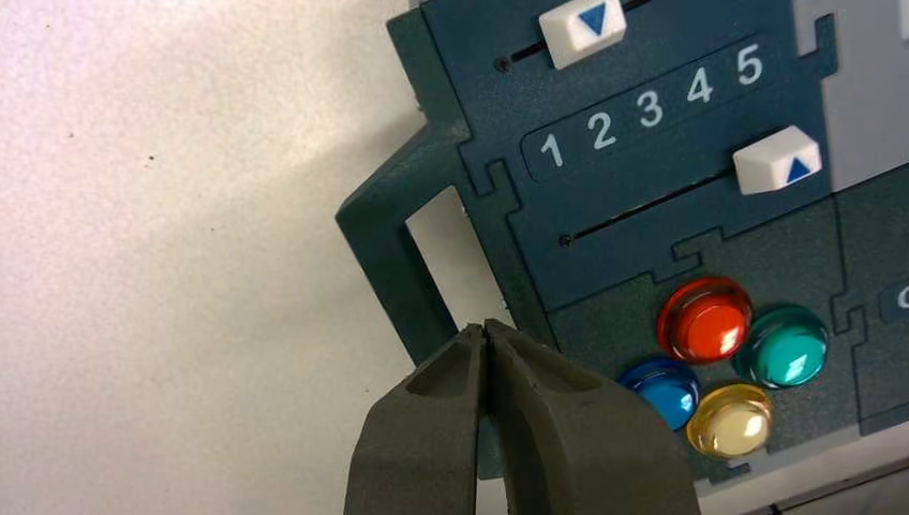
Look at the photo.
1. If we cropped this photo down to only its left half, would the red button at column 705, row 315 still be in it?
No.
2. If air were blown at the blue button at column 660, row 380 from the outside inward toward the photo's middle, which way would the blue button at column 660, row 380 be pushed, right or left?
Left.
